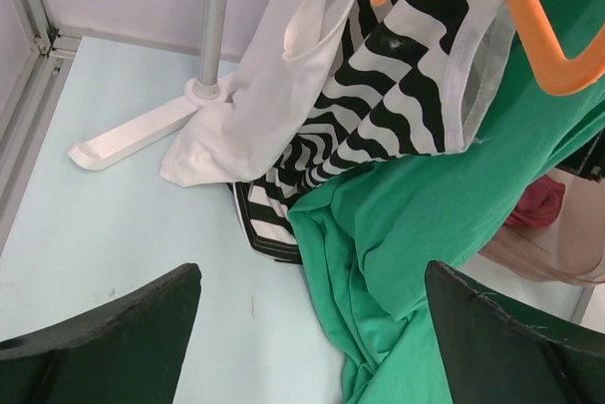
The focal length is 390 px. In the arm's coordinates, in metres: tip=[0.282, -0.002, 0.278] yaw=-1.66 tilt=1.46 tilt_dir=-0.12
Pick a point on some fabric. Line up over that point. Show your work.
Fabric: at (414, 85)
Where the gripper would land: (244, 392)
Offset right in the picture ≈ 0.067 m
Offset up in the picture ≈ 0.139 m
Picture right, in the arm's axes = (cos(yaw), sin(yaw)) = (cos(-1.66), sin(-1.66)) = (-0.089, -0.996)
Picture up, in the arm's axes = (-sin(yaw), cos(yaw)) = (0.996, -0.089)
Move = offset right × picture right + offset up × picture up = 0.067 × (-0.089, -0.996) + 0.139 × (0.996, -0.089) = (0.132, -0.079) m
Target = tip + move = (0.282, -0.002) + (0.132, -0.079) = (0.414, -0.081) m
Distance to move = √(0.132² + (-0.079)²) = 0.154 m
Lined up to begin with (within 0.02 m)? 0.154 ≥ 0.02, so no
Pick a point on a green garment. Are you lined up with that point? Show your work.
Green garment: at (371, 227)
Where the gripper would land: (244, 392)
Offset right in the picture ≈ 0.098 m
Offset up in the picture ≈ 0.135 m
Picture right, in the arm's axes = (cos(yaw), sin(yaw)) = (cos(-1.66), sin(-1.66)) = (-0.089, -0.996)
Picture up, in the arm's axes = (-sin(yaw), cos(yaw)) = (0.996, -0.089)
Move = offset right × picture right + offset up × picture up = 0.098 × (-0.089, -0.996) + 0.135 × (0.996, -0.089) = (0.126, -0.110) m
Target = tip + move = (0.282, -0.002) + (0.126, -0.110) = (0.408, -0.112) m
Distance to move = √(0.126² + (-0.110)²) = 0.167 m
Lined up (within 0.02 m)? 0.167 ≥ 0.02, so no
